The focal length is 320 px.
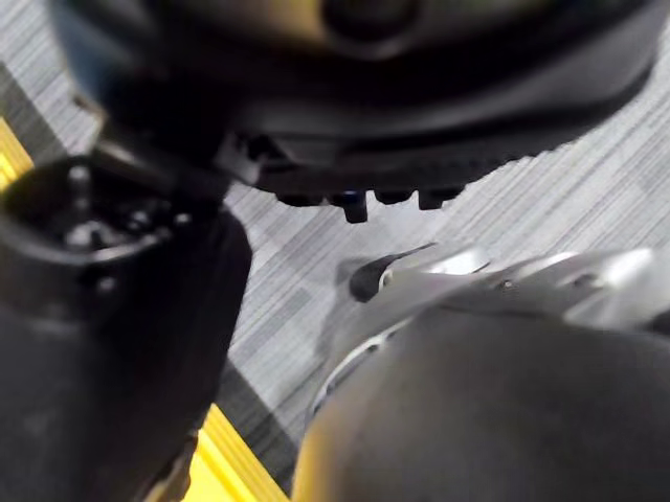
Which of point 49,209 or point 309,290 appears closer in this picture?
point 49,209

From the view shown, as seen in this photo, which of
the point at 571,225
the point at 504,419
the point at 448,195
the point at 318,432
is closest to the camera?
the point at 504,419

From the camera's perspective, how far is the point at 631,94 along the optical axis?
0.201ft

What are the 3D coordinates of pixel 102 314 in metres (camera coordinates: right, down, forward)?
(-0.030, 0.007, 0.039)

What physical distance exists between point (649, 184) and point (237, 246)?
0.753 meters

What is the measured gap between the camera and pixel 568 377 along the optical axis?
0.071m

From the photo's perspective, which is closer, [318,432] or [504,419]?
[504,419]

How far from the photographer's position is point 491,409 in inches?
2.90

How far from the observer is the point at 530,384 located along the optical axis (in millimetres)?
75

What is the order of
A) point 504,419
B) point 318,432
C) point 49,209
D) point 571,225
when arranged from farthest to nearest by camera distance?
point 571,225, point 318,432, point 504,419, point 49,209

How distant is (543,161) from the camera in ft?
1.832

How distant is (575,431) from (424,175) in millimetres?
58

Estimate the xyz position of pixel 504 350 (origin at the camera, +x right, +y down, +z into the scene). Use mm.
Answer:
(45, 26, 88)

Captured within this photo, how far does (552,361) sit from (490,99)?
6.5 centimetres

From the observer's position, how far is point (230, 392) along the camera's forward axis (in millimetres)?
606

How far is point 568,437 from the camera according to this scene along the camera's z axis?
60 millimetres

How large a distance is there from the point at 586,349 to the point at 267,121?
0.283 ft

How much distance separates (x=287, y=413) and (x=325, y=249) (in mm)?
319

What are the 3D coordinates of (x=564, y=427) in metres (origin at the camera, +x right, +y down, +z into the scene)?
(0.044, 0.034, 0.062)

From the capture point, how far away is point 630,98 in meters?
0.062

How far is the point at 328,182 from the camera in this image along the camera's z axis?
0.064 m

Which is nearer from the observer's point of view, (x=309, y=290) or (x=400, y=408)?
(x=400, y=408)

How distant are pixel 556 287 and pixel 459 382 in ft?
0.186
